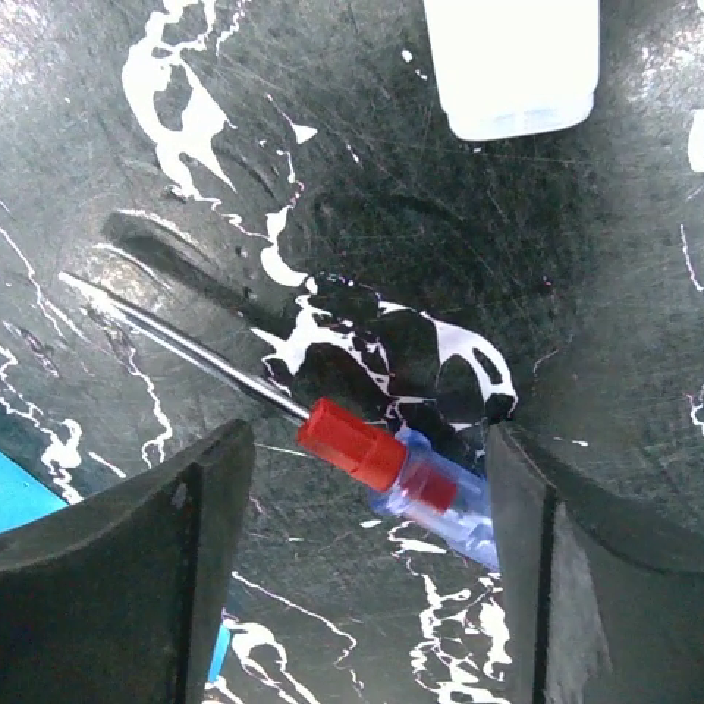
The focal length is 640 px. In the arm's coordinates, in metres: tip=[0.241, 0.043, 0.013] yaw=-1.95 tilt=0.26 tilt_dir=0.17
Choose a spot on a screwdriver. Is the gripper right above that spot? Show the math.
Screwdriver: pixel (398, 462)
Spot straight below the gripper: (365, 433)
Gap right in the image ~ 0.009 m
Gap up in the image ~ 0.001 m
Image right, in the arm's axes = (cos(yaw), sin(yaw)) = (cos(-1.95), sin(-1.95)) = (-0.370, -0.929)
Image up, in the arm's axes = (-sin(yaw), cos(yaw)) = (0.929, -0.370)
Move = gap right * image right + gap up * image up = 0.009 * (-0.370, -0.929) + 0.001 * (0.929, -0.370) = (-0.002, -0.009) m
Goal = tip + move = (0.241, 0.043) + (-0.002, -0.009) = (0.239, 0.034) m
Distance to move = sqrt((-0.002)**2 + (-0.009)**2) = 0.009 m
Lined up (within 0.02 m)? 0.009 < 0.02, so yes
